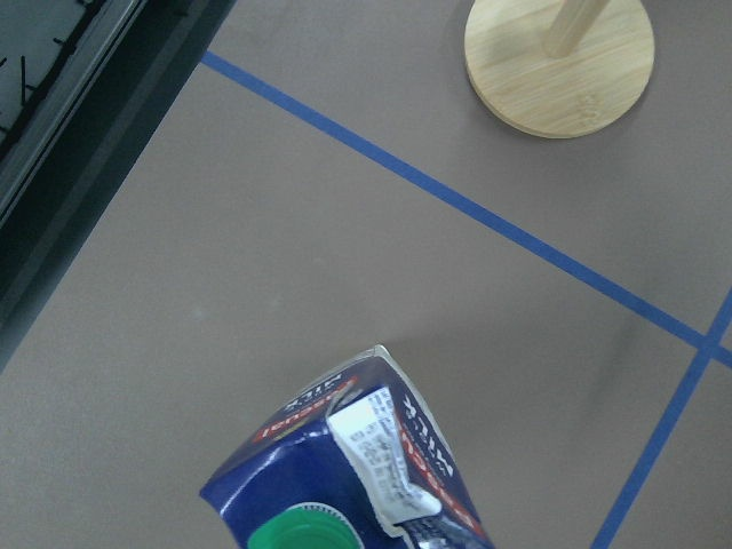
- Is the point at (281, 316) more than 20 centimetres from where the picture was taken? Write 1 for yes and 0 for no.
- 1
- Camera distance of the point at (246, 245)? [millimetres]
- around 359 millimetres
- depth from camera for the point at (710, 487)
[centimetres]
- around 34.3 centimetres
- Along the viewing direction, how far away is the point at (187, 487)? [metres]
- around 0.348 metres
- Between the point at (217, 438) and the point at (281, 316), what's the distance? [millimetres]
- around 90 millimetres
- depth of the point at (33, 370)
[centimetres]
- around 35.5 centimetres
